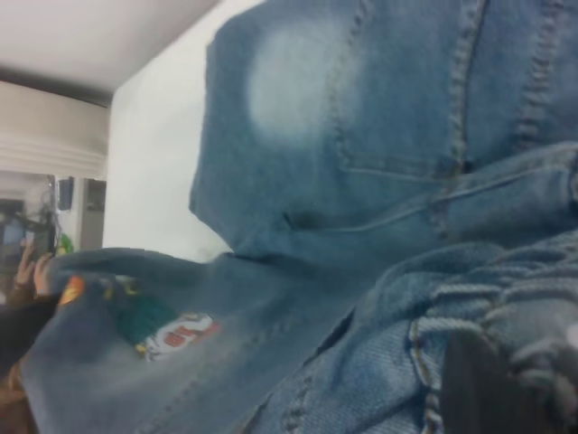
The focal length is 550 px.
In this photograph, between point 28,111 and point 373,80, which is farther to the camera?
point 28,111

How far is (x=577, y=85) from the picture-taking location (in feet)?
0.810

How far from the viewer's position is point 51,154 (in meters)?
0.993

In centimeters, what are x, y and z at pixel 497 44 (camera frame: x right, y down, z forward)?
(10.9, -9.1, 28.4)

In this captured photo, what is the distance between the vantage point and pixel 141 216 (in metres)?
0.769

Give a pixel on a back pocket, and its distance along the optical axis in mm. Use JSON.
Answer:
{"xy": [406, 99], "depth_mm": 334}

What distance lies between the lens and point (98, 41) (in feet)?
2.665

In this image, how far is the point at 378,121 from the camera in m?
0.354

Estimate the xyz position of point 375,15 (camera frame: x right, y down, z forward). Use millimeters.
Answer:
(62, -141, 378)

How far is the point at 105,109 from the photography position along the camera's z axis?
3.382ft

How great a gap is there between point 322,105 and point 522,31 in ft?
0.548

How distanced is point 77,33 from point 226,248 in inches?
17.80

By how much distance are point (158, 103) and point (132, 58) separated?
0.161 meters

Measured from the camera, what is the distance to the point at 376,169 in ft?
1.166

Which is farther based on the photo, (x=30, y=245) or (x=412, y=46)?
(x=30, y=245)

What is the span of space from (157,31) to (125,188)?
23.8 centimetres

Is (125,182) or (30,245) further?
(30,245)

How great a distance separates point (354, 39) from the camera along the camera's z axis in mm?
394
